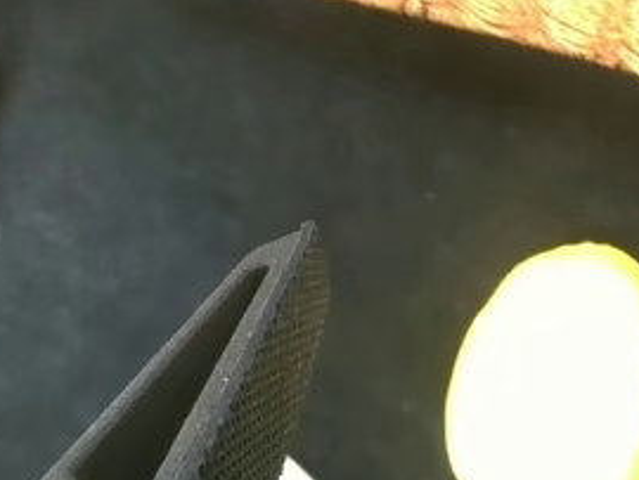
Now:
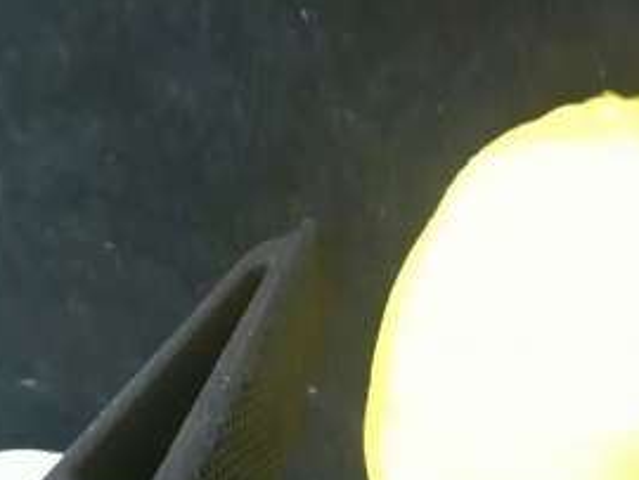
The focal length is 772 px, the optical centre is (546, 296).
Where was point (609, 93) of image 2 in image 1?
[588, 241]
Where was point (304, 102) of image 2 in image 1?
[426, 240]
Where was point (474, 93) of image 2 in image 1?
[519, 241]
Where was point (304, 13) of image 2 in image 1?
[432, 194]
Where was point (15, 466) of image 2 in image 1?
hidden
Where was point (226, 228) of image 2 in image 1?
[372, 306]
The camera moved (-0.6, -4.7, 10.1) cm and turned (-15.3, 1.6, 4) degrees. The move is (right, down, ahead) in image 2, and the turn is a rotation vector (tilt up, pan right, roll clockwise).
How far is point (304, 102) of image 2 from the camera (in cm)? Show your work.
In image 1: (426, 240)
Lens distortion: small
Without the rotation = (426, 240) rotated by (15.3, -1.6, -4) degrees = (385, 33)
Parallax in x = 385 − 304 = 81 px
Pixels from centre = 385 − 546 = -161 px
Depth = (focal length × move right − pixels from centre × move ahead) ÷ parallax = (772 × (-0.6) − (-161) × 10.1) ÷ 81 = (-463.2 − (-1626.1)) ÷ 81 = 1162.9 ÷ 81 = 14.4 cm
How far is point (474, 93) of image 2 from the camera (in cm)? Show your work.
In image 1: (519, 241)
Lens distortion: small
Without the rotation = (519, 241) rotated by (15.3, -1.6, -4) degrees = (484, 27)
Parallax in y = 27 − 93 = -66 px
Pixels from centre = 27 − 296 = -269 px
Depth = (focal length × move down − pixels from centre × move ahead) ÷ parallax = (772 × (-4.7) − (-269) × 10.1) ÷ (-66) = (-3628.4 − (-2716.9)) ÷ (-66) = -911.5 ÷ (-66) = 13.8 cm
